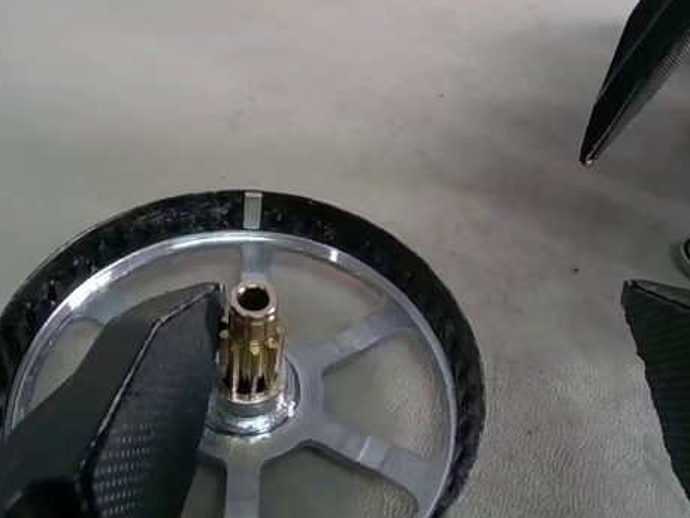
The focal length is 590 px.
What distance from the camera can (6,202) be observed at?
13.7 centimetres

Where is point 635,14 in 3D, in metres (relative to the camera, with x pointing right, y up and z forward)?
(0.078, 0.066, 0.152)

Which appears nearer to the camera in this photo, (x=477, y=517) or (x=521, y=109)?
(x=477, y=517)

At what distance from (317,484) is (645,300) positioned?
0.060 metres

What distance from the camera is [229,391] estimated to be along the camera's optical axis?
96mm

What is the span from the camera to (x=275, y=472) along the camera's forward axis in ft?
0.314

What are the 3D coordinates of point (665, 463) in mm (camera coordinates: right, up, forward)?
(54, -35, 97)

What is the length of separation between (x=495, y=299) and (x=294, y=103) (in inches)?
3.58

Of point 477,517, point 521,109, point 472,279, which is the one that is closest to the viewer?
point 477,517

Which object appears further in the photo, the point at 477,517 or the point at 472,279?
the point at 472,279

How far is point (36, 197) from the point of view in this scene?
0.140 m

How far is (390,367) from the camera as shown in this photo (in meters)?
0.112

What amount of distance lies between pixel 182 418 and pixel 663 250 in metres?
0.120

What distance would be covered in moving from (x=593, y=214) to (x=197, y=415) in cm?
11.1

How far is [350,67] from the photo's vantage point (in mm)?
199

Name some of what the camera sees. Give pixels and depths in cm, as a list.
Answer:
- spoked rotor [235,409]: 9.6 cm

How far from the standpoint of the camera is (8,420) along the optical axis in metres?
0.096

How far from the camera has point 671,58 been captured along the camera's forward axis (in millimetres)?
149
